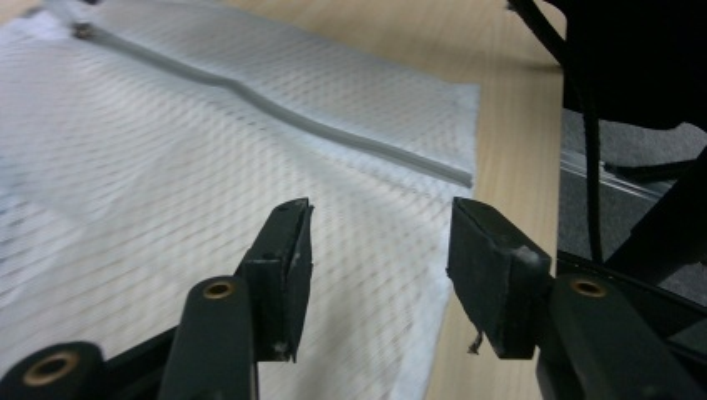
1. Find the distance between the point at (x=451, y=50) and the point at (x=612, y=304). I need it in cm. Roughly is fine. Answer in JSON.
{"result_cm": 25}
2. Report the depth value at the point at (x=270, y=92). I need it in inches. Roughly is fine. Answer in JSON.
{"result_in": 9}
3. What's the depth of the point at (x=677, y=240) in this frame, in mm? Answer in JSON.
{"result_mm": 329}
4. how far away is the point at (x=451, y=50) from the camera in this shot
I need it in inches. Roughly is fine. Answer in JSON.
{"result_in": 11}
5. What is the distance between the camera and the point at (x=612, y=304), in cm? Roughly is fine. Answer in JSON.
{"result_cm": 6}
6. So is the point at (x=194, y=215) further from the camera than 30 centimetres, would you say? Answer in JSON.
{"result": false}
